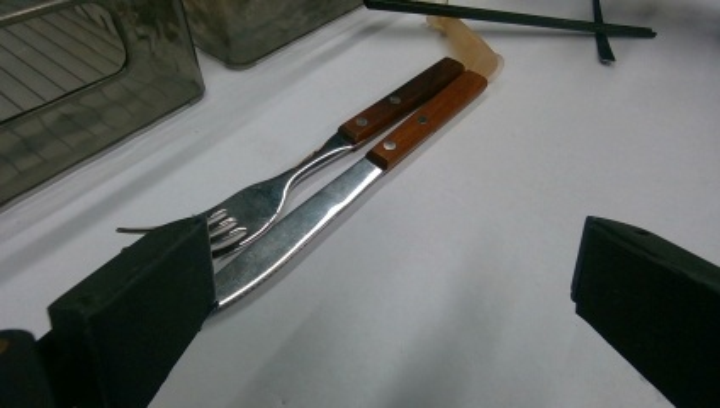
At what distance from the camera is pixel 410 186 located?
170 millimetres

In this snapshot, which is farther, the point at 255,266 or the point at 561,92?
the point at 561,92

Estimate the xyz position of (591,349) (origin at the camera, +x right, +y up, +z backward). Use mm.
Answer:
(83, -52, -130)

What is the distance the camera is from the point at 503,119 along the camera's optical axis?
207 mm

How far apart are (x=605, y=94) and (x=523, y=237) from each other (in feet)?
0.469

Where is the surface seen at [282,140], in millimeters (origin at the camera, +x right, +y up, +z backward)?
(-37, 31, -182)

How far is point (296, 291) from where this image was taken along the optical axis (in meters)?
0.133

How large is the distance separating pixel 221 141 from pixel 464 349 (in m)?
0.140

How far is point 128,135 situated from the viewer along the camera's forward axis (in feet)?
0.565

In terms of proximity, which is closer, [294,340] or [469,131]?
[294,340]

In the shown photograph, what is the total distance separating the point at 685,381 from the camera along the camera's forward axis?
61 millimetres

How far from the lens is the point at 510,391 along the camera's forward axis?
0.389 ft

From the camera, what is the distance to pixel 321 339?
12.4cm

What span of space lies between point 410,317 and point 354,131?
90mm

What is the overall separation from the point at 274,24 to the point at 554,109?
0.173 m

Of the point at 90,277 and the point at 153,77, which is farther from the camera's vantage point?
the point at 153,77

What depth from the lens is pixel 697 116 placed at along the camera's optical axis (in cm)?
22.7
